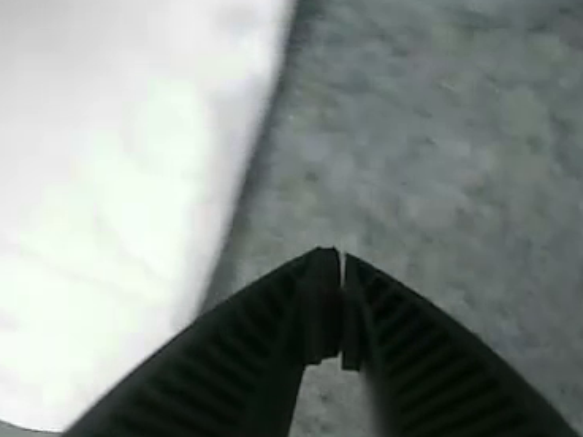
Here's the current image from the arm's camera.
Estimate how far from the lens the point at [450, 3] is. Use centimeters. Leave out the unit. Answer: 19.3
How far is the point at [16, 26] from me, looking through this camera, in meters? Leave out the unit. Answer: 0.209
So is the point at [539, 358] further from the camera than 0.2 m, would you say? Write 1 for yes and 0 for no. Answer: 1
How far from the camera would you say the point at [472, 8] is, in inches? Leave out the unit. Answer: 7.6
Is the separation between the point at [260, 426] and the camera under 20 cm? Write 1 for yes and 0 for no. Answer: 1
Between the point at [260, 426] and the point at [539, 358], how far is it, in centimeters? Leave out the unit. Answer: 16.4
